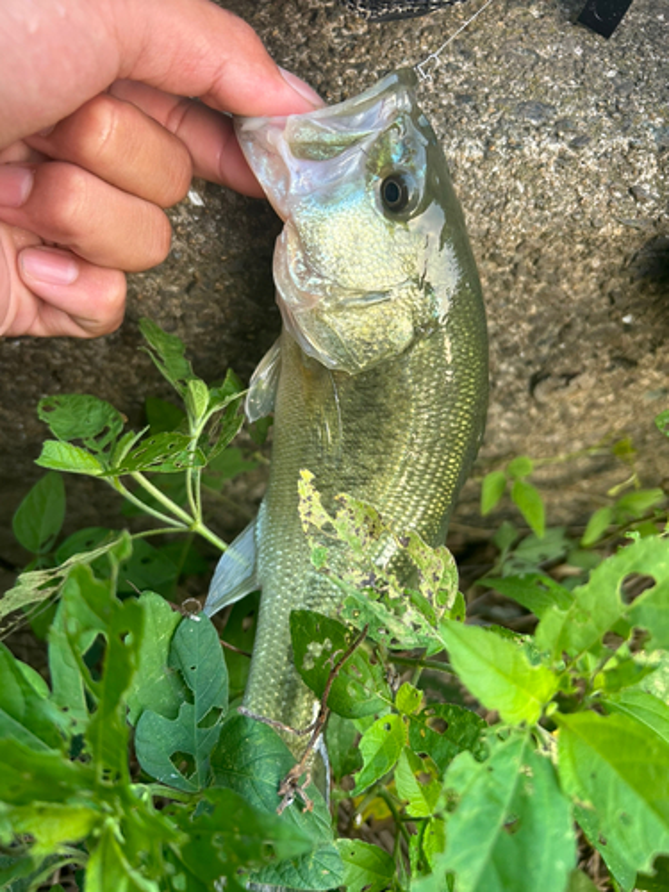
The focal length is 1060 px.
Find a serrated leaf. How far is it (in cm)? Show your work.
Location: (191, 716)
Endpoints: (170, 785), (209, 619)
Apparent size = √((209 - 170)² + (785 - 619)²) = 171 px
Physical size ≈ 4.3 cm
Depth = focal length × physical size / apparent size = 1060 × 4.3 / 171 = 26.7 cm
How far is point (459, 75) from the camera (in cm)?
34.2
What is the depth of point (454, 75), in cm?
34.2
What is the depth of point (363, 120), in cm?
31.6
